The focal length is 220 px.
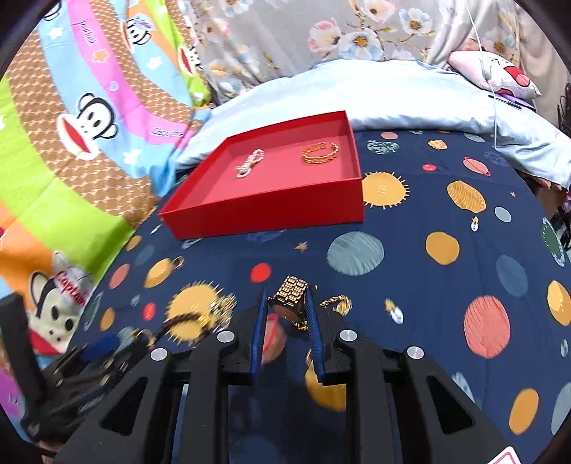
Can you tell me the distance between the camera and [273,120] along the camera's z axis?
443 mm

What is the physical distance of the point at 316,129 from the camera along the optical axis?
0.361 meters

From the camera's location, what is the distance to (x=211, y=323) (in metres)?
0.178

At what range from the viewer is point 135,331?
19.1 centimetres

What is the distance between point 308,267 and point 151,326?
178 millimetres

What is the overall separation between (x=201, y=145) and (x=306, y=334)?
1.610 feet

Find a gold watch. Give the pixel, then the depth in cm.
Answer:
(291,296), 11.9 cm

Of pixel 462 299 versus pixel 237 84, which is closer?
pixel 462 299

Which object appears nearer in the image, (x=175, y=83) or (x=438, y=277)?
(x=438, y=277)

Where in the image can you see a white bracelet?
(250,162)

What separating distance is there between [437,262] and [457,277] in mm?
23

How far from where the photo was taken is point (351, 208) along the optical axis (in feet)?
0.637

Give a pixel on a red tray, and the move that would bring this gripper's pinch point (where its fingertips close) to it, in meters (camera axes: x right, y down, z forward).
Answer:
(271, 211), offset (-0.016, -0.065, 0.083)

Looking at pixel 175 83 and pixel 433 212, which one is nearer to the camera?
pixel 433 212

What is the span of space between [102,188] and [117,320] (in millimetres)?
321

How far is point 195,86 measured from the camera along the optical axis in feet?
2.508

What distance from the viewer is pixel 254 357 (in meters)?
0.069

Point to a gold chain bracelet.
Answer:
(319,152)

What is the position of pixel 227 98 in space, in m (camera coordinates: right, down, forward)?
(-0.335, -0.799, 1.026)

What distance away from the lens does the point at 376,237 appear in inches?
7.43

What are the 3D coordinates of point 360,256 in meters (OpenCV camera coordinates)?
(0.062, 0.014, 0.181)
